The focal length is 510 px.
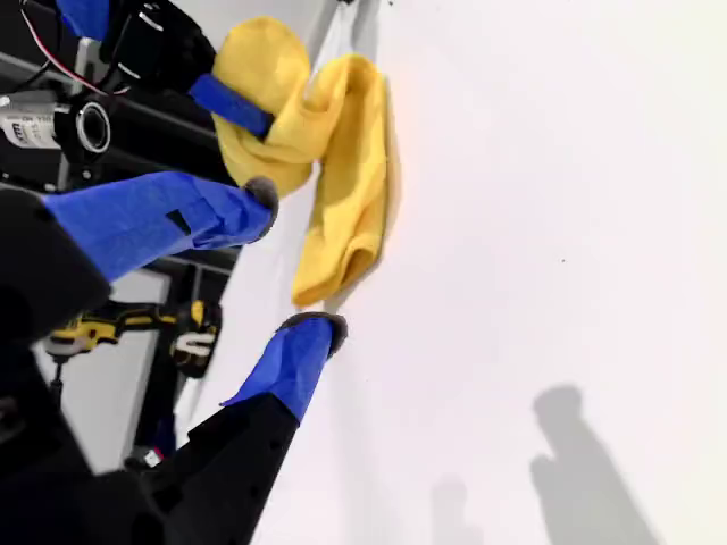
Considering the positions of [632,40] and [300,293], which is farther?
[300,293]

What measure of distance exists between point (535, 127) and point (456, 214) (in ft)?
0.18

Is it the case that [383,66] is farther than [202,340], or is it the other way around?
[202,340]

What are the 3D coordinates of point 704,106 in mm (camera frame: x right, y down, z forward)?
(95, -47, 145)

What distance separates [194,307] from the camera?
0.77 m

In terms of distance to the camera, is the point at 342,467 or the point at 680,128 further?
the point at 342,467

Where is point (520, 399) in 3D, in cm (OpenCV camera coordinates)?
(5.2, 4.4, 17.8)

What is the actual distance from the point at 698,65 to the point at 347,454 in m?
0.23

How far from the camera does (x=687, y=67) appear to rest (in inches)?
6.04

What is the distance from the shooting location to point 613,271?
0.16 m

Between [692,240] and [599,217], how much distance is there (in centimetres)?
3.3

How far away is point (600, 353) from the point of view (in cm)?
15.5

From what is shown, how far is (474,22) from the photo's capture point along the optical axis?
281 mm

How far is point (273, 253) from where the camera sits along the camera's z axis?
0.59m

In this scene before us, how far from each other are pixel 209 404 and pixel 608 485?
0.59m

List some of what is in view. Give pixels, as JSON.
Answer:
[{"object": "towel", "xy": [341, 182]}]

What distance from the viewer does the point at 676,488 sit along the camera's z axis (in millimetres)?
127

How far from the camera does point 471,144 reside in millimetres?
248
